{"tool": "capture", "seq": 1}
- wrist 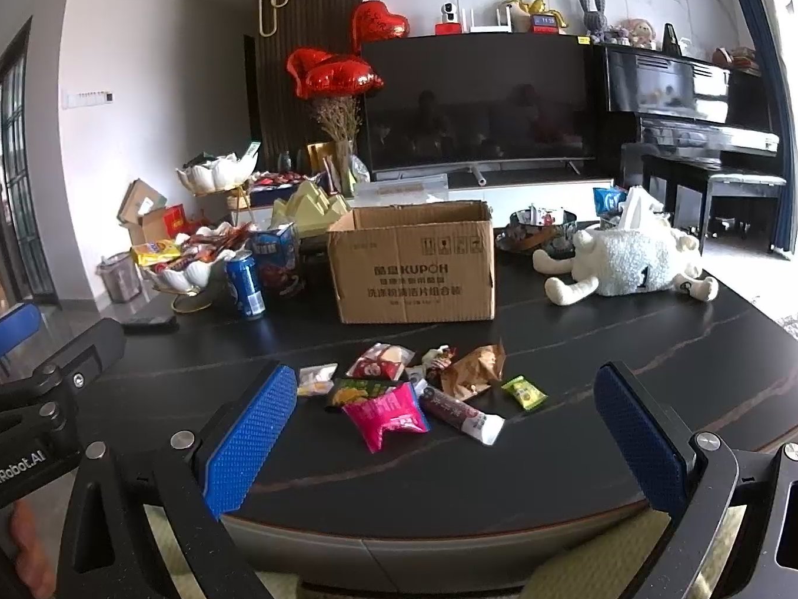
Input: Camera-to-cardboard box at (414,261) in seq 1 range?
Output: 49.5 centimeters
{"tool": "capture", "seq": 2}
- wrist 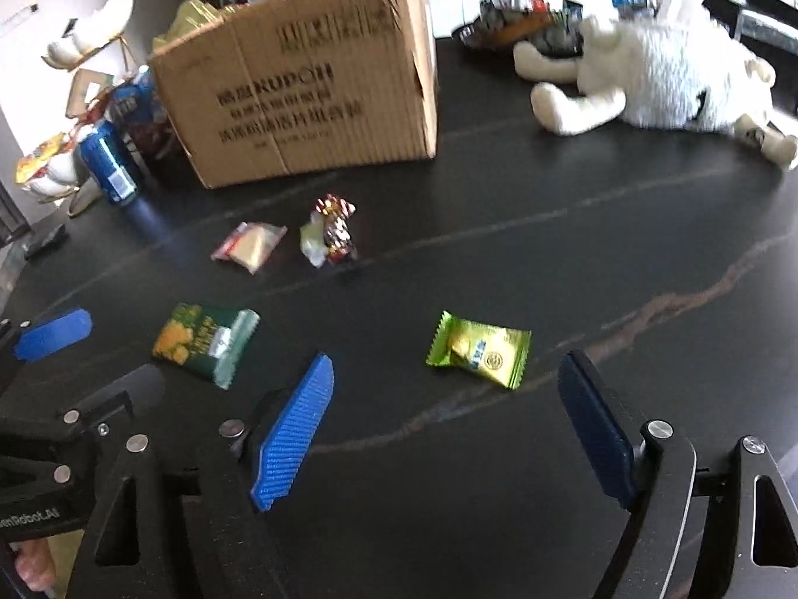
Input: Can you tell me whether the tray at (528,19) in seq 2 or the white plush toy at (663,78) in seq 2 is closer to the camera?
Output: the white plush toy
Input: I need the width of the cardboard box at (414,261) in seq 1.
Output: 23.1 centimeters
